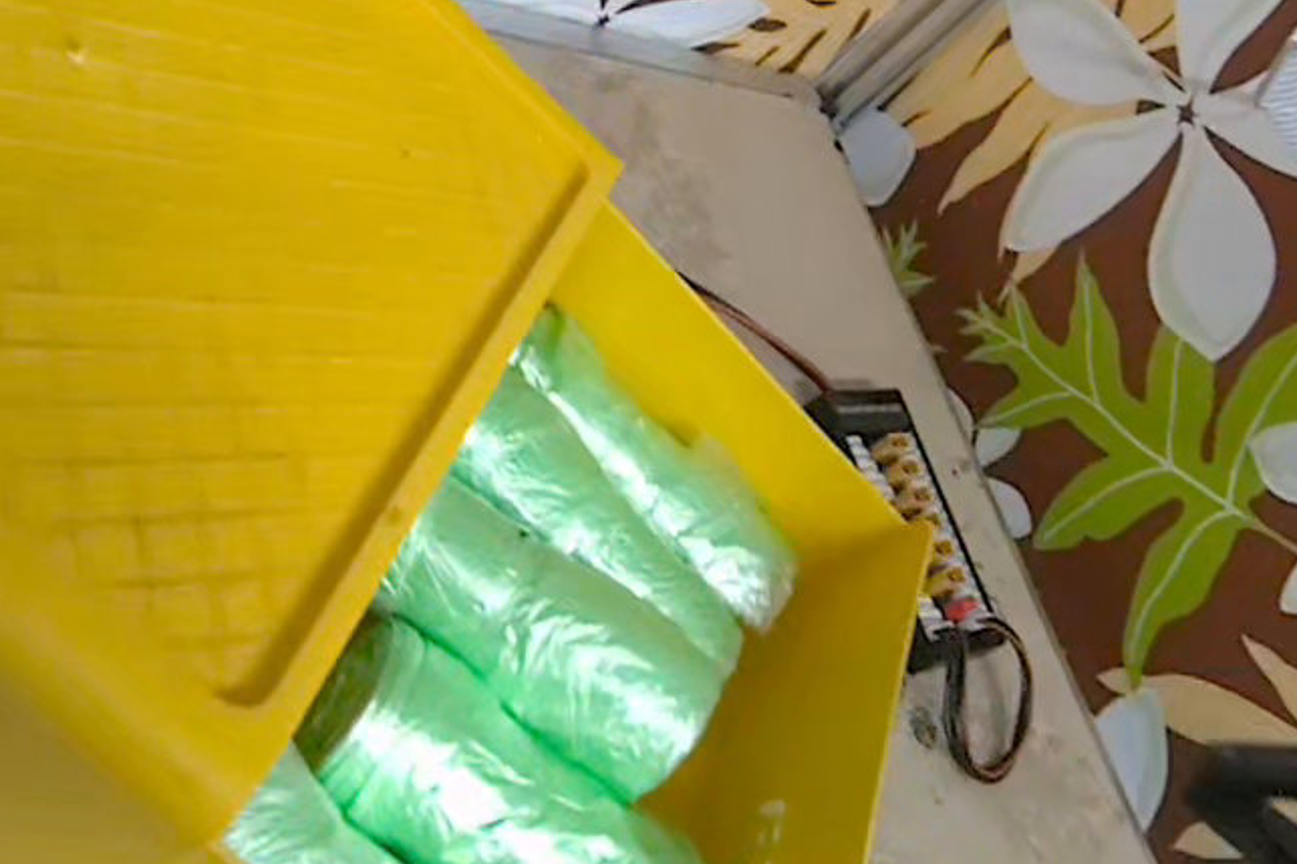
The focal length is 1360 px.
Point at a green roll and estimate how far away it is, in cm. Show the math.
Pixel: (601, 679)
Edge pixels: (504, 704), (597, 575)
Span in the image = √((597 - 504)² + (704 - 575)²) = 159 px
True span ≈ 3.4 cm
Depth = focal length × true span / span in the image = 1360 × 3.4 / 159 = 29.1 cm
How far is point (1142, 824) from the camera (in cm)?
79.5
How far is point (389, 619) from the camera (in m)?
0.287
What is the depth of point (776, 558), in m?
0.366
